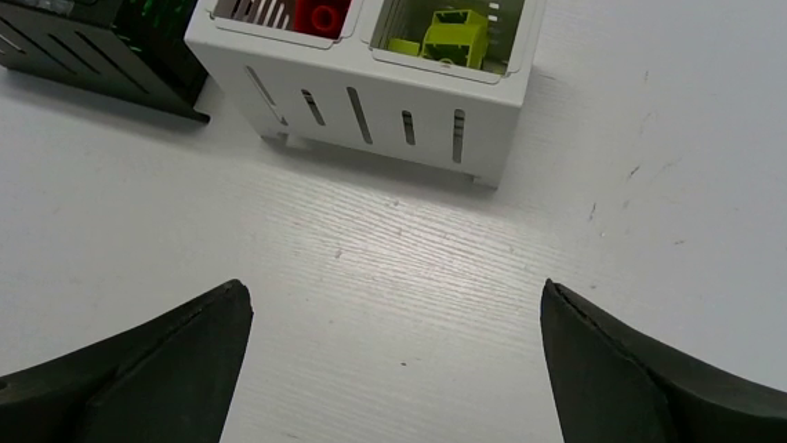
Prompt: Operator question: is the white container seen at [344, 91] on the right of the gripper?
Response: nope

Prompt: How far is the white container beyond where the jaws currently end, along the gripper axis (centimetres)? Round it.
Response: Measured along the approach axis, the fingertips are short of the white container by 18 centimeters.

